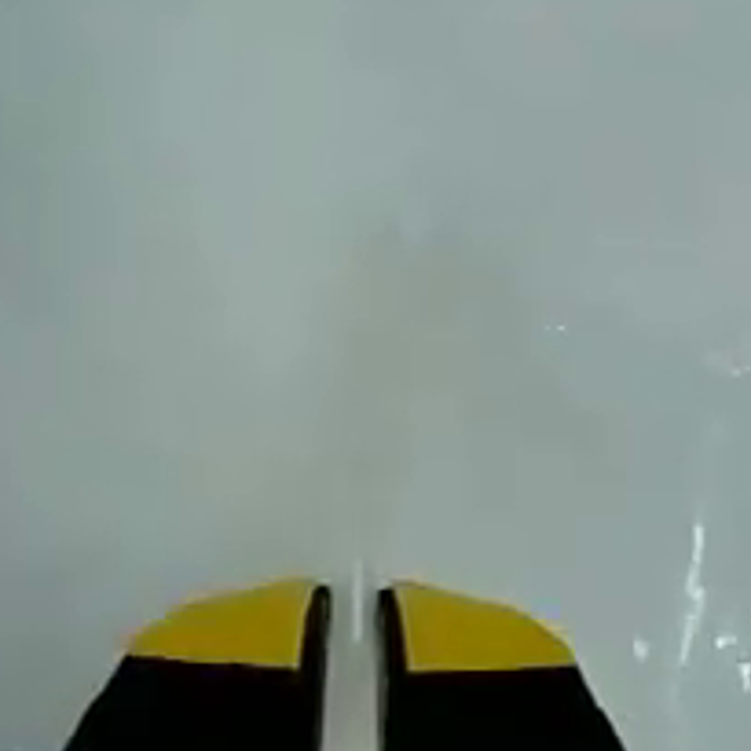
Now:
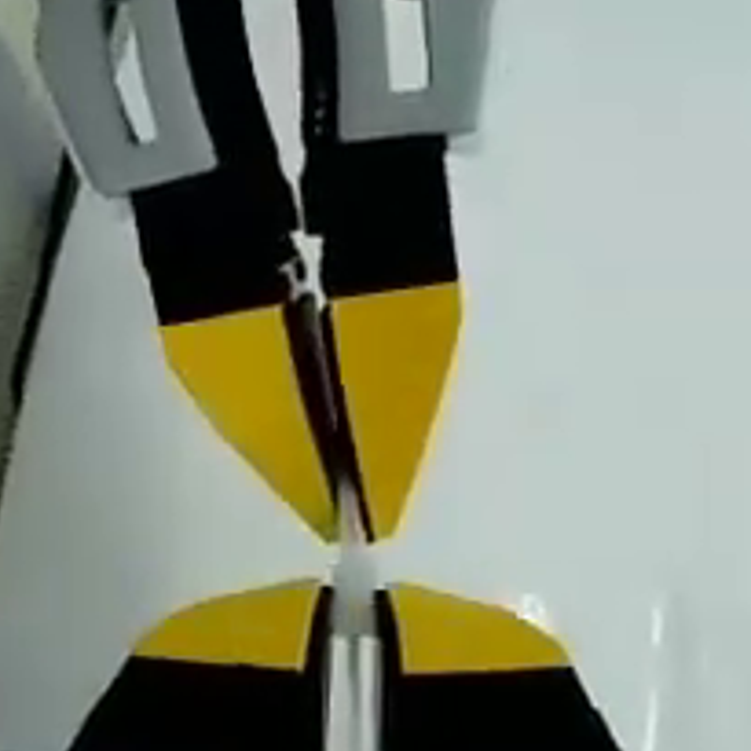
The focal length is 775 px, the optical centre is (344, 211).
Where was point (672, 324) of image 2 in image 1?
[227, 43]
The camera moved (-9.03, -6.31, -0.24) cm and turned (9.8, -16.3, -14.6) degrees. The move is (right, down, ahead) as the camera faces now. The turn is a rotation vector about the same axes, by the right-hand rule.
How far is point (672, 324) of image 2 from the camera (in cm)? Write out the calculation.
Same point in image 1: (227, 43)
Lens distortion: too large to triangulate
Depth ≈ 31.4 cm
